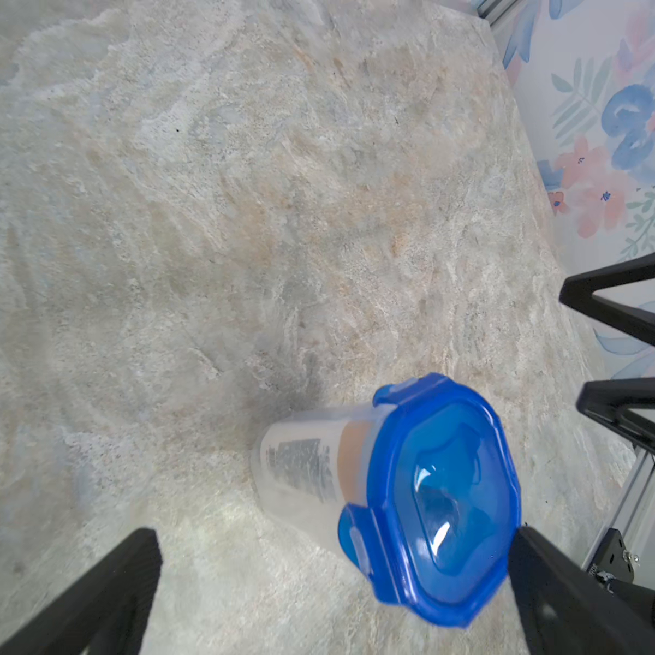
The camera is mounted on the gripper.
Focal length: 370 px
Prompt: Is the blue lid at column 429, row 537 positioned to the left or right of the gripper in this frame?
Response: Right, that's it.

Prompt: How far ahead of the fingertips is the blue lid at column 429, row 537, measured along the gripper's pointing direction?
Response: Around 3.0 cm forward.

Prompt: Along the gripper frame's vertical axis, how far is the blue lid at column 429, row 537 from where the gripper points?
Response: Move the gripper 4.2 cm down.

